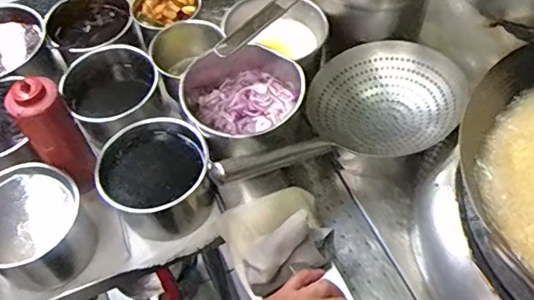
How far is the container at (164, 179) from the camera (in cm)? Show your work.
Edges: (162, 116), (162, 241)
True size ≈ 18.7 cm
Size in pixels = 241 − 116 = 125 px
Focal length ≈ 540 px
Distance = focal length × true size ÷ size in pixels = 540 × 18.7 ÷ 125 = 80.8 cm
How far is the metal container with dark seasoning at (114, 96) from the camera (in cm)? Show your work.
Edges: (70, 112), (157, 70)
True size ≈ 16.3 cm
Size in pixels = √((157 − 70)² + (112 − 70)²) = 97 px
Distance = focal length × true size ÷ size in pixels = 540 × 16.3 ÷ 97 = 90.7 cm
